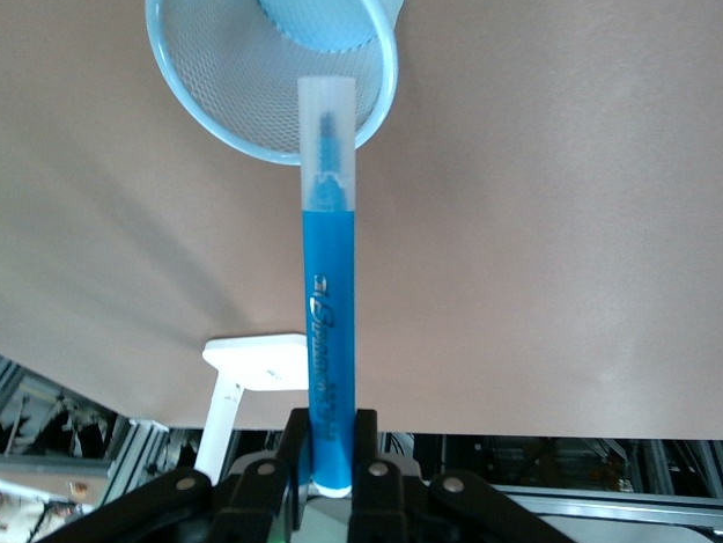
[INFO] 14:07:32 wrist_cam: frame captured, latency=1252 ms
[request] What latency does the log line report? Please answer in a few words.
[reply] 1252 ms
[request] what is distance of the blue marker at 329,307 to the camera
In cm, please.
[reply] 12.7
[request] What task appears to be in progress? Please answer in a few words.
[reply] Moving the held item towards a mesh cup.
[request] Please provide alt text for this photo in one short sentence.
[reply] A black robotic gripper holds a blue marker near a mesh cup on a plain tabletop.
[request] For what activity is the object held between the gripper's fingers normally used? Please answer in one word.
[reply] Marking
